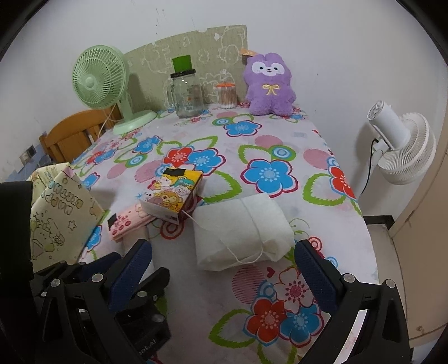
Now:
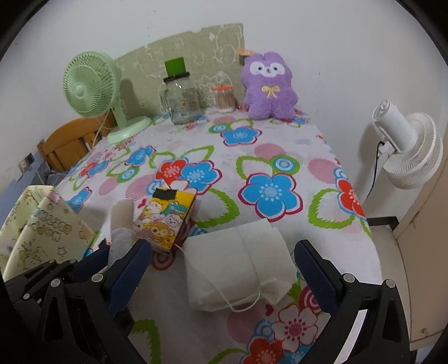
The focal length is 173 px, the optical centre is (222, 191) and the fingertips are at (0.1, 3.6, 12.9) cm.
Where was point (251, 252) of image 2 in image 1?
[254, 218]
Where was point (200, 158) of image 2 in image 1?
[205, 146]
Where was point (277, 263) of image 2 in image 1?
[277, 227]
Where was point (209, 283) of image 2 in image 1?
[217, 240]
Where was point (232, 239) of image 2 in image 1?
[237, 207]
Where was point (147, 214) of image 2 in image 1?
[158, 186]
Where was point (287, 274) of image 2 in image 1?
[286, 237]
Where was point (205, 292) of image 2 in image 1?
[214, 250]
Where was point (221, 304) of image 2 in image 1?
[228, 262]
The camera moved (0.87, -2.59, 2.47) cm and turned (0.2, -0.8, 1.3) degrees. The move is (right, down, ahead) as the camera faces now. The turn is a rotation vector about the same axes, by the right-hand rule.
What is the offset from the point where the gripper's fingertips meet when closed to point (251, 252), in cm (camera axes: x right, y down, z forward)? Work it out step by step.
Match in image 1: (254, 218)
Lens distortion: too large to triangulate
Depth by eye ≈ 13.1 cm
Right of the camera ≈ 2.4 cm
Down from the camera ≈ 4.9 cm
From the fingertips = (right, down, depth) − fingertips = (2.4, 4.9, 13.1) − (0.1, 3.6, 12.9) = (2.3, 1.3, 0.2) cm
Is that point where the fingertips would close? maybe
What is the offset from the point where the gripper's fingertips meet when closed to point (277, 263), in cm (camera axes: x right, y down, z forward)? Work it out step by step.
Match in image 1: (277, 227)
Lens distortion: too large to triangulate
Depth by eye ≈ 12.0 cm
Right of the camera ≈ 4.2 cm
Down from the camera ≈ 5.5 cm
From the fingertips = (right, down, depth) − fingertips = (4.2, 5.5, 12.0) − (0.1, 3.6, 12.9) = (4.1, 1.9, -0.9) cm
Is that point where the fingertips would close? maybe
